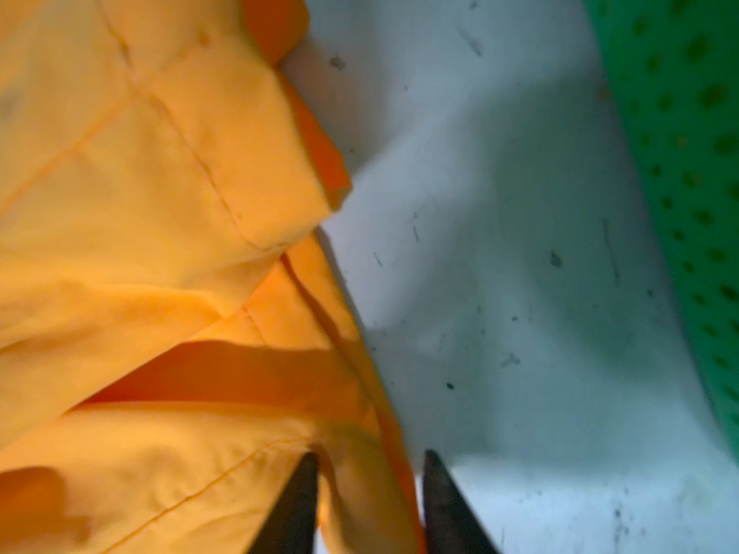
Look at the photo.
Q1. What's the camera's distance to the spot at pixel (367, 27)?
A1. 4.0 inches.

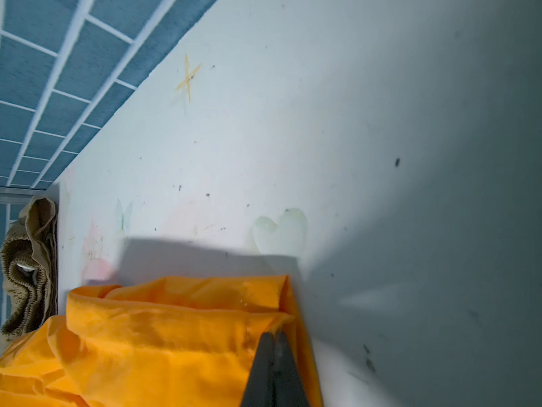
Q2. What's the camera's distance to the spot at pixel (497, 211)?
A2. 2.6 inches.

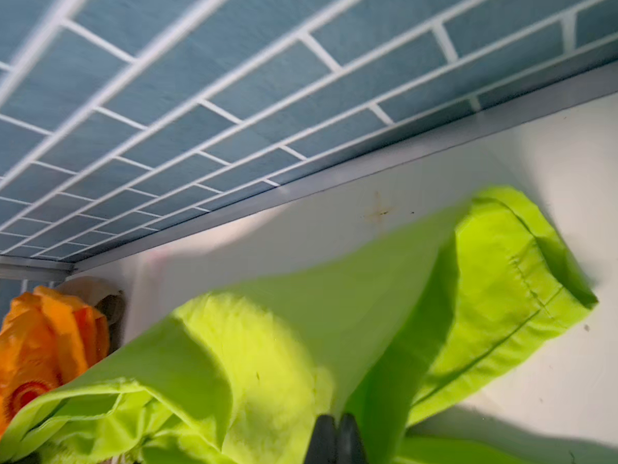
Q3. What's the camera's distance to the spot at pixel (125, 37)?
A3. 7.7 inches.

